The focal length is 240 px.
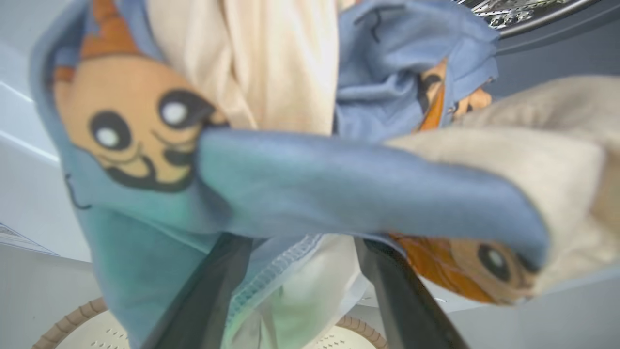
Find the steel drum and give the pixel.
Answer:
(523, 9)

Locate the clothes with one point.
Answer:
[315,180]

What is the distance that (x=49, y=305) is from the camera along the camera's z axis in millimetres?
231
